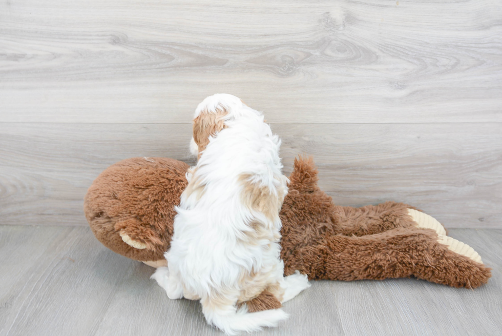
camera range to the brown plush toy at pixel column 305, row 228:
581 mm
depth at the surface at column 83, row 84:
639 mm
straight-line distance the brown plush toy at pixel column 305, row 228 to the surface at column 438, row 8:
347 mm
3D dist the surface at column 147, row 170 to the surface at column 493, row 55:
496 mm
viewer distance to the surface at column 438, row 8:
610 mm
